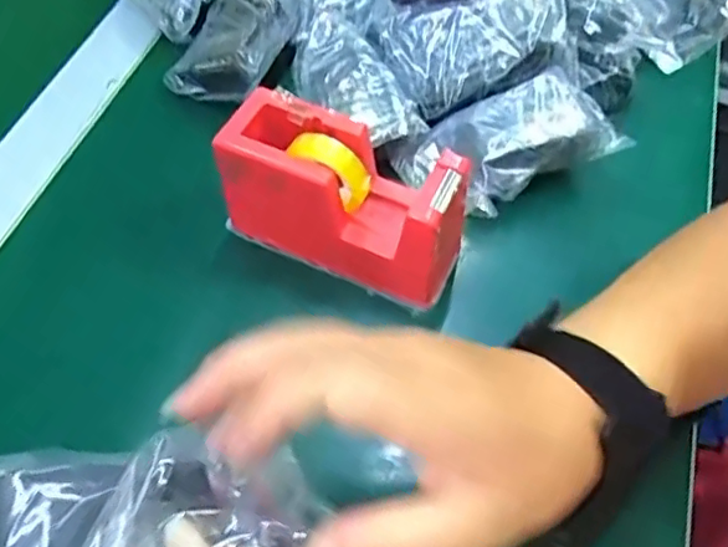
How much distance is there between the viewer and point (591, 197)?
1.379 feet

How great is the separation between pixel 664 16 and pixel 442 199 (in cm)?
25.7

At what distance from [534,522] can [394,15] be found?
13.56 inches

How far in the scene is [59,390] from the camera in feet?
1.56

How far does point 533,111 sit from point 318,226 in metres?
0.15

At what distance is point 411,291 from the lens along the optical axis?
0.37 m

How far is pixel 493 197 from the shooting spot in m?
0.40

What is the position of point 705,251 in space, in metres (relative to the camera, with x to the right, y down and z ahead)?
(0.156, -0.010, 0.315)

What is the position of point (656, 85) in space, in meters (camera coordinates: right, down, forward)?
(0.201, -0.129, 0.473)

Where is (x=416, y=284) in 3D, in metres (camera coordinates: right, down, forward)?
(0.028, 0.006, 0.366)

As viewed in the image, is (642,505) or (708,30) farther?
(708,30)

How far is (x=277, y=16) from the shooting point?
475 mm

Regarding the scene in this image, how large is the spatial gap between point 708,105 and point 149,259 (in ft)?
1.31

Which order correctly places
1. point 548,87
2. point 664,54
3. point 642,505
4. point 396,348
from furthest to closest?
point 664,54
point 548,87
point 642,505
point 396,348

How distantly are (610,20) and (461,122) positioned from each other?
0.12 metres

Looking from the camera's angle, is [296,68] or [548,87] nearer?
[548,87]

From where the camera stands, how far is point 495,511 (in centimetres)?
21.3

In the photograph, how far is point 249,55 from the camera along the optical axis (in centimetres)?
44.0

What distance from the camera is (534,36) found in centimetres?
43.8

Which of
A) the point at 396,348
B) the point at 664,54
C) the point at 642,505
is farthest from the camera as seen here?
the point at 664,54

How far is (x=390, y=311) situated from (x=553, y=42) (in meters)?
0.21

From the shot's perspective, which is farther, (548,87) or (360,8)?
(360,8)

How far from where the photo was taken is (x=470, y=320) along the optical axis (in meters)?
0.43
